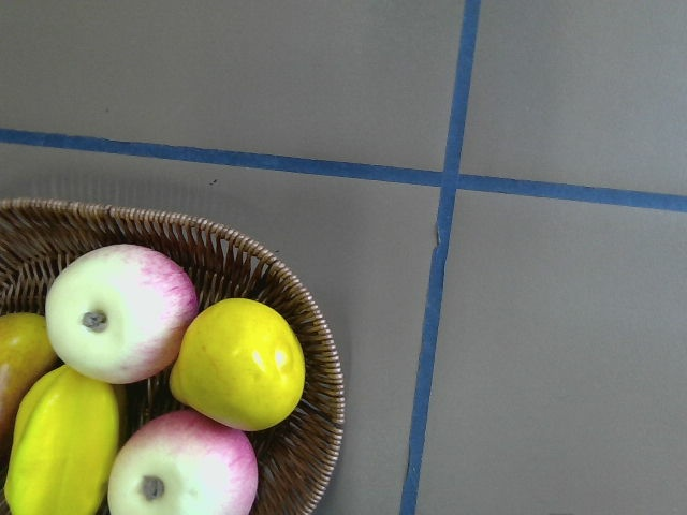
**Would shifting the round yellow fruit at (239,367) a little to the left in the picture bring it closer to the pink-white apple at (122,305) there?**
Yes

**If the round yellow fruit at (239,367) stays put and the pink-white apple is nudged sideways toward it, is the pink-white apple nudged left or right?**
Right

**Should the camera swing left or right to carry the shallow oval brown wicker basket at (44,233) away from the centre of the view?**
Right

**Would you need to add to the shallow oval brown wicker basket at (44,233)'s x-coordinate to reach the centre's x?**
Yes

